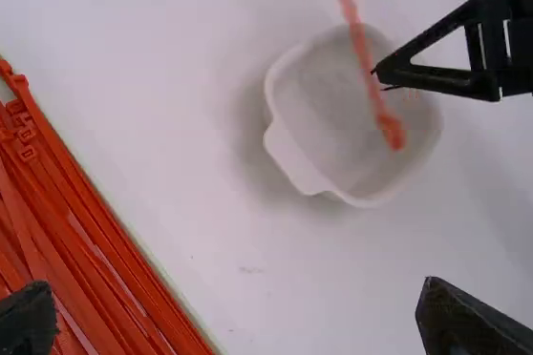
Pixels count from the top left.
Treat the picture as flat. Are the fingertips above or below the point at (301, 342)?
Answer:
The fingertips appear above the point at (301, 342) in the picture.
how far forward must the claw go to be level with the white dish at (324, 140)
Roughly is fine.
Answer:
The forward offset of the white dish from the gripper's fingertips along the gripper's axis is 25 cm.
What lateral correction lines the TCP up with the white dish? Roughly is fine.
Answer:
To line the gripper up with the white dish, it needs to move 8 cm right.
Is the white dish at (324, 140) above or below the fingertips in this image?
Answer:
In the image, the white dish at (324, 140) is above the fingertips.
